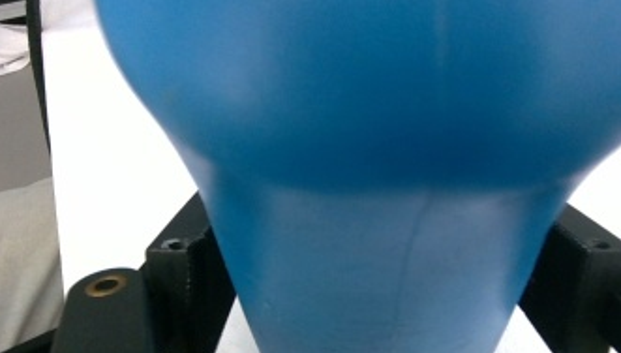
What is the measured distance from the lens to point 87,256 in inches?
8.21

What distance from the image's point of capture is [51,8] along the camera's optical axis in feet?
1.342

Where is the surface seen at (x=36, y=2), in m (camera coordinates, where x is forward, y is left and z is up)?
(0.381, 0.248, 0.158)

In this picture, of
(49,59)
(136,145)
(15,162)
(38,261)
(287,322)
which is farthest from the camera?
(15,162)

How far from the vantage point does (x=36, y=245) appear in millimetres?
389

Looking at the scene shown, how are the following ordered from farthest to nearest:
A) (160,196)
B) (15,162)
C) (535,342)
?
(15,162) > (160,196) > (535,342)

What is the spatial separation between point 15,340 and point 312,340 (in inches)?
16.22

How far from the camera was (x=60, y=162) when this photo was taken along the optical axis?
0.257m

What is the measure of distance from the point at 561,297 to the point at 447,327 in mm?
26

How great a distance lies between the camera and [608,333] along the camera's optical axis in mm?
67

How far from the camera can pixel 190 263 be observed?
69 millimetres

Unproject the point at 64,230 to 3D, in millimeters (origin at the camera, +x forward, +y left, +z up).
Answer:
(221, 130, -28)

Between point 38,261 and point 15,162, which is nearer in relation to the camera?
point 38,261

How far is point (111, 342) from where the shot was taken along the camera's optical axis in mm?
53

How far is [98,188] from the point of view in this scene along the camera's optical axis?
0.239m

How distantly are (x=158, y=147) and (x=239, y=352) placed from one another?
0.143 metres

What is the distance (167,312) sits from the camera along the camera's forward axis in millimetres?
70

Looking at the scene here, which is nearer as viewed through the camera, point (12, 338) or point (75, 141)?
point (75, 141)

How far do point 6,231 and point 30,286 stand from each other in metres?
0.056

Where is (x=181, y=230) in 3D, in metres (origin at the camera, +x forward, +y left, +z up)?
(0.076, 0.024, -0.010)

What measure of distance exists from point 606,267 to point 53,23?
1.499 feet

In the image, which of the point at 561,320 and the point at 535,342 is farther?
the point at 535,342

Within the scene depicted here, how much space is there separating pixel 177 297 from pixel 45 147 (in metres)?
1.438
